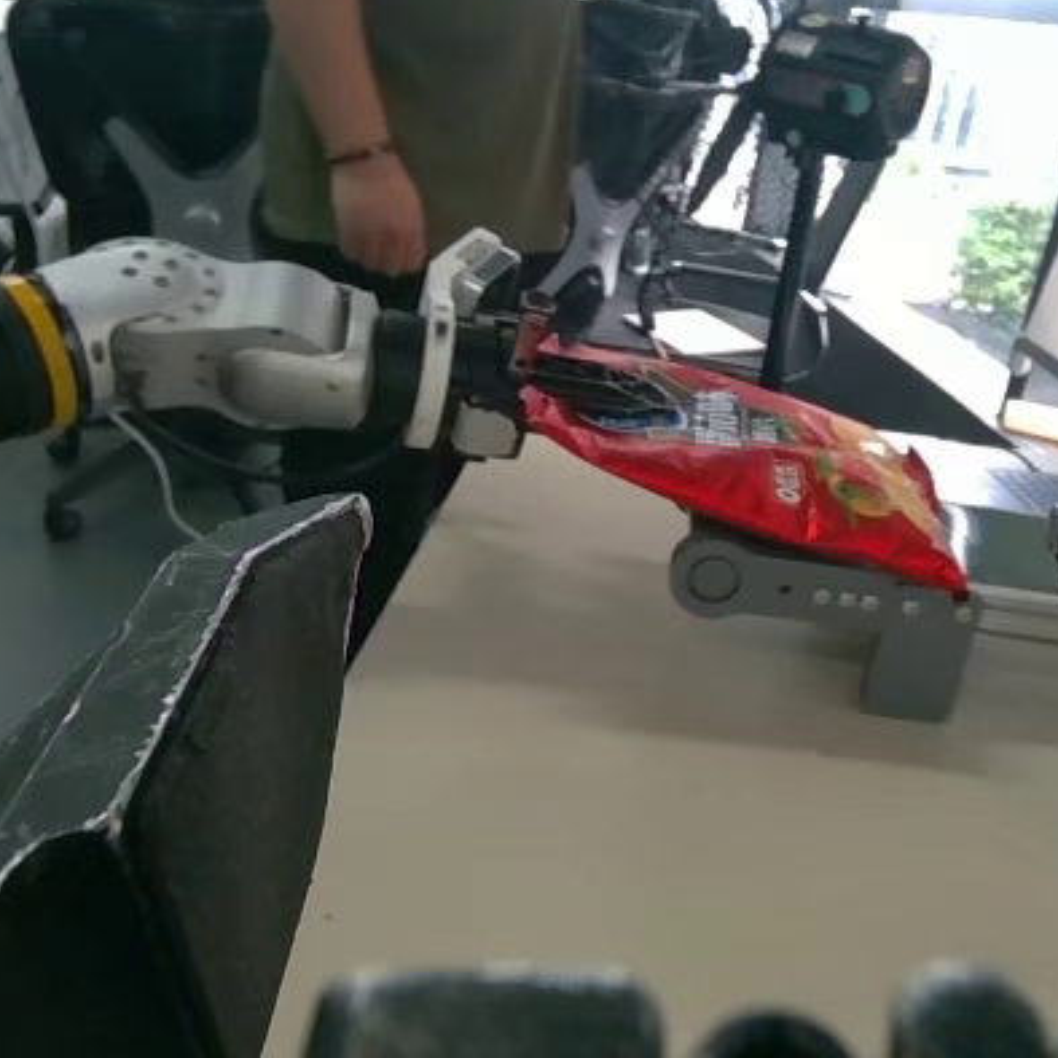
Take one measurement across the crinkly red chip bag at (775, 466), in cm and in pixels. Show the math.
Real span ≈ 18.3 cm
Endpoints: (534, 386), (941, 522)
Apparent span = sqrt((941 - 534)^2 + (522 - 386)^2) = 429 px
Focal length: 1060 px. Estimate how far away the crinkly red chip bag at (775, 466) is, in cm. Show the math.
Depth = focal length * real span / apparent span = 1060 * 18.3 / 429 = 45.2 cm
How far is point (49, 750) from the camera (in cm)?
6.1
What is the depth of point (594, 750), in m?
0.393
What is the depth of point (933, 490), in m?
0.484
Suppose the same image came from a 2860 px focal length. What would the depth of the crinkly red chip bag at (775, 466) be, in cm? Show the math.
Depth = focal length * real span / apparent span = 2860 * 18.3 / 429 = 122.0 cm
